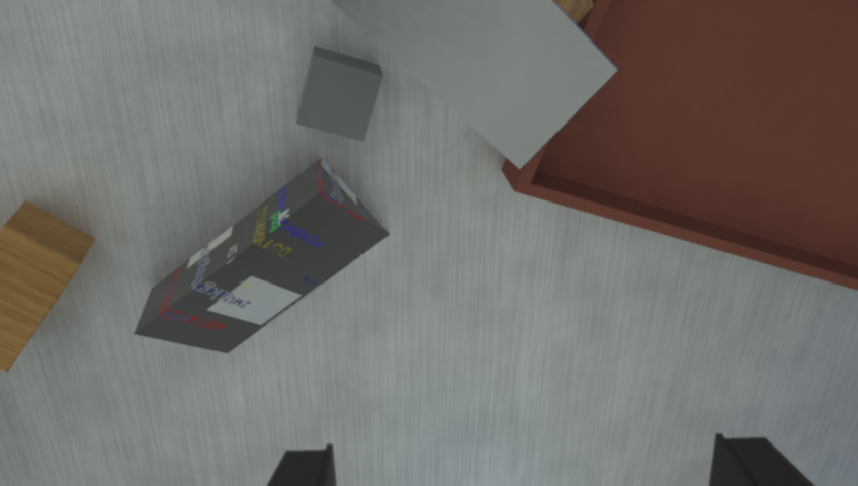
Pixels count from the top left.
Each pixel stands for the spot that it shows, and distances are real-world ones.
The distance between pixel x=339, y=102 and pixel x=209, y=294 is 10.8 centimeters.
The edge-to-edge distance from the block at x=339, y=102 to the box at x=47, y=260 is 11.8 centimeters.
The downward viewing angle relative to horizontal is 61°.
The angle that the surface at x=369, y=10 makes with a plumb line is 90°.
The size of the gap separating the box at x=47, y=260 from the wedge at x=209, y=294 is 3.5 centimeters.
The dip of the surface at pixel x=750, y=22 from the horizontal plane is 0°.
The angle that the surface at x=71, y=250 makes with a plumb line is 0°.
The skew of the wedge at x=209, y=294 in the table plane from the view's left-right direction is 36°.
